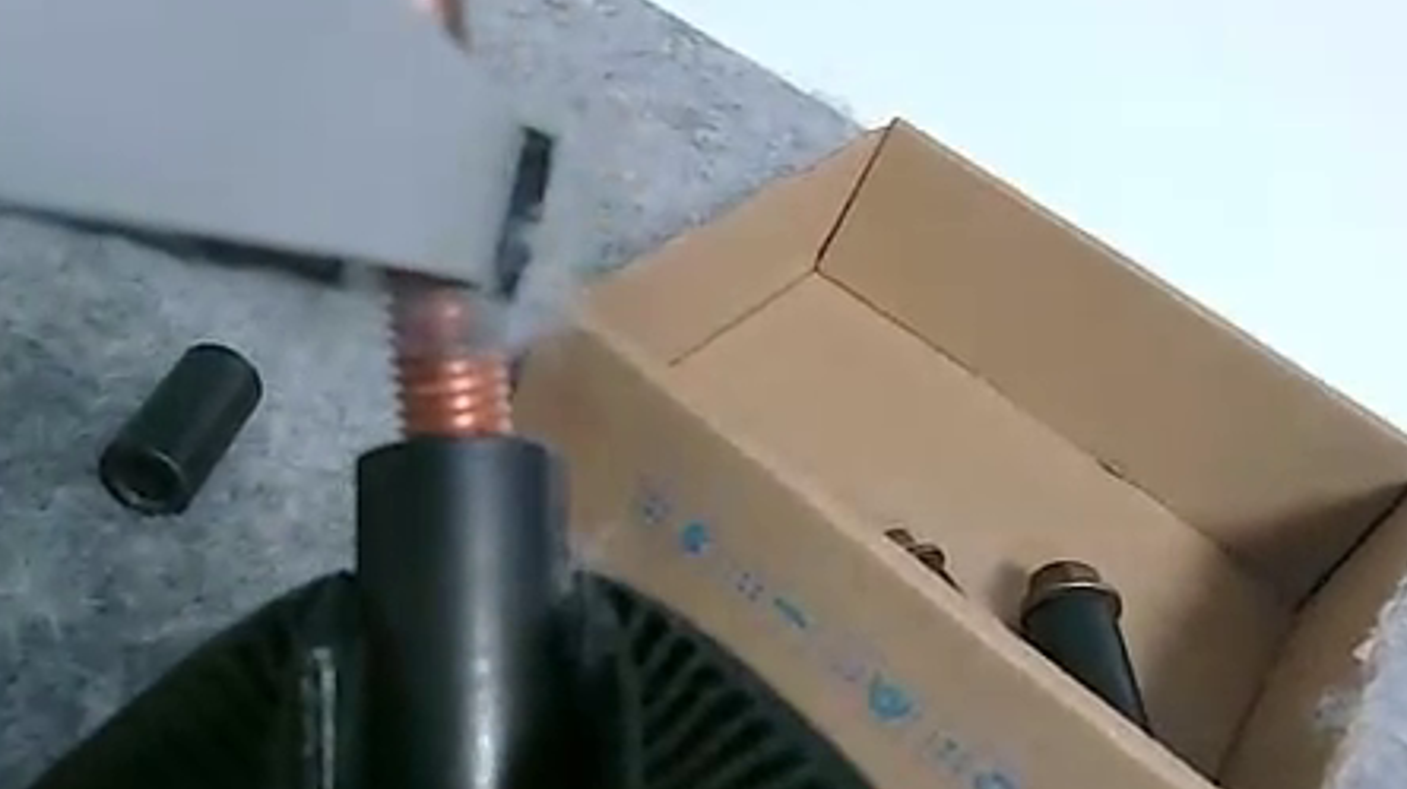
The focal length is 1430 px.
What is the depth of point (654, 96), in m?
0.476
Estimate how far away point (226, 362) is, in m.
0.283
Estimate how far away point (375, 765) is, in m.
0.114
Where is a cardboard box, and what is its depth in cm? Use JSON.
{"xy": [882, 346], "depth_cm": 38.2}
